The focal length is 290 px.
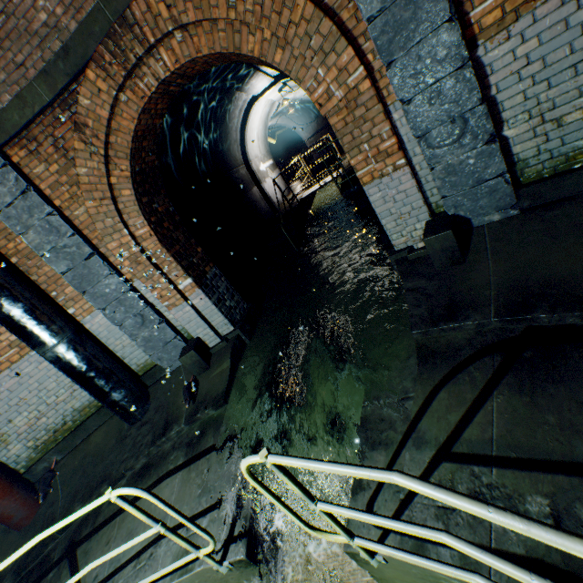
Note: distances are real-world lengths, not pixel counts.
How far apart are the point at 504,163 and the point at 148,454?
6000 mm

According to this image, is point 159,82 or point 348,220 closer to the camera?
point 159,82

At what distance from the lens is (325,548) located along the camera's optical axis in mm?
2773

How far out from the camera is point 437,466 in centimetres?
216

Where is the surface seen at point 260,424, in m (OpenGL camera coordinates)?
(-0.41, -1.73, -3.78)

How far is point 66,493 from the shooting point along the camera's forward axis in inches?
186

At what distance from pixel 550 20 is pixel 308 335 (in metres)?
4.41

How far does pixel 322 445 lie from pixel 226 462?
1199mm

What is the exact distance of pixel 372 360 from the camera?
11.5 ft

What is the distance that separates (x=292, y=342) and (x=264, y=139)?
13.0 metres

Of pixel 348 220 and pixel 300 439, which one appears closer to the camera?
pixel 300 439

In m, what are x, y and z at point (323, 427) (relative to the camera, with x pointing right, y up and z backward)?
(0.37, -1.57, -3.37)

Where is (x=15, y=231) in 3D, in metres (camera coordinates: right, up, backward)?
(-4.13, 0.89, -4.37)

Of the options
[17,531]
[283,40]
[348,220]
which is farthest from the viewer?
[348,220]

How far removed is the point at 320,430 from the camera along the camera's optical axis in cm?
338

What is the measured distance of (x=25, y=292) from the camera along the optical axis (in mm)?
4414

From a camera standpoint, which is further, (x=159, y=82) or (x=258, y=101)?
(x=258, y=101)

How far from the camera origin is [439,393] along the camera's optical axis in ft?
8.57

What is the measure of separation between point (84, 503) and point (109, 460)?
61cm

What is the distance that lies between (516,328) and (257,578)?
3.32 meters

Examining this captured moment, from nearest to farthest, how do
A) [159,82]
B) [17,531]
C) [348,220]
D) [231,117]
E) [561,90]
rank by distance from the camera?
[561,90], [159,82], [17,531], [348,220], [231,117]

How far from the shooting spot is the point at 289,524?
2.94 meters

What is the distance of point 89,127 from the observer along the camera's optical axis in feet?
13.2
